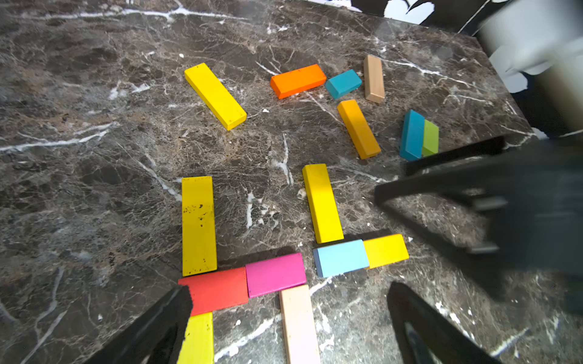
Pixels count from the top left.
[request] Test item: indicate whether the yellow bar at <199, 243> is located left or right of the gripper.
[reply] Left.
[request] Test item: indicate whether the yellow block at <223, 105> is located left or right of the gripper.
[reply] Left.
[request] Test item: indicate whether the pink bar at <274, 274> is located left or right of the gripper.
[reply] Left.
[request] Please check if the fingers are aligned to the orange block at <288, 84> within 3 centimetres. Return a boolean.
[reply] False
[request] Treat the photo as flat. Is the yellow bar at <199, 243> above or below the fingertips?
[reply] Above.
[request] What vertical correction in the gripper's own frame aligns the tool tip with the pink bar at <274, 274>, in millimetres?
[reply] 86 millimetres down.
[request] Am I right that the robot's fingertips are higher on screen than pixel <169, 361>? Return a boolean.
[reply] True.
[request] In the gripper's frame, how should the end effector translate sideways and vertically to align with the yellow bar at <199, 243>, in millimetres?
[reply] 83 millimetres left and 54 millimetres down.
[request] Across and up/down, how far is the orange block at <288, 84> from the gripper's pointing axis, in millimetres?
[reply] 3 millimetres right and 66 millimetres up.
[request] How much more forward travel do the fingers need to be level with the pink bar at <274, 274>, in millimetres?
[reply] 78 millimetres.
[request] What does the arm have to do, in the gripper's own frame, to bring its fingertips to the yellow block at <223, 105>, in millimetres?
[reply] 79 millimetres left, 46 millimetres up and 206 millimetres forward.
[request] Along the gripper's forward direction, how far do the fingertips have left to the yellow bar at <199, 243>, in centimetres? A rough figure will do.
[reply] 9 centimetres.
